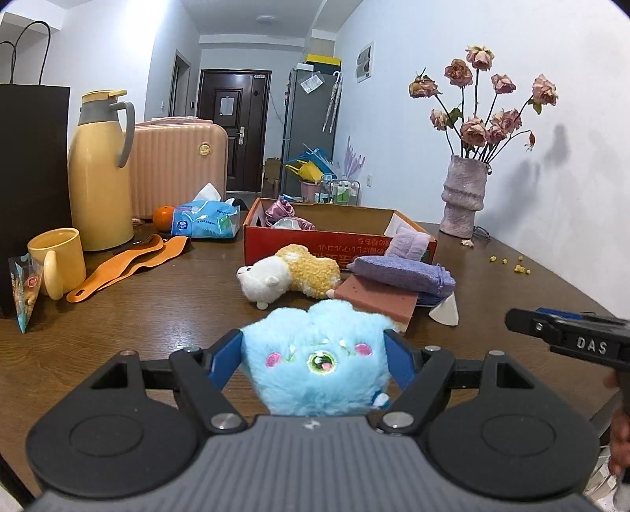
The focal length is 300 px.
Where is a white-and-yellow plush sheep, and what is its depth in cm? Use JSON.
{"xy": [289, 275], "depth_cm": 38.7}
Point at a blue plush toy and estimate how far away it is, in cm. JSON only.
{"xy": [317, 362], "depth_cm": 12.3}
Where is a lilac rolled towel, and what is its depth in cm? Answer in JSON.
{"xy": [407, 244], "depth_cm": 42.2}
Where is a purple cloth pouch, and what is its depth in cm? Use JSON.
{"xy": [401, 271], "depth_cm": 35.8}
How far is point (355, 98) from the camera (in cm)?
239.7
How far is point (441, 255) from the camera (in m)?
0.642
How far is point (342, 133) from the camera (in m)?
2.807
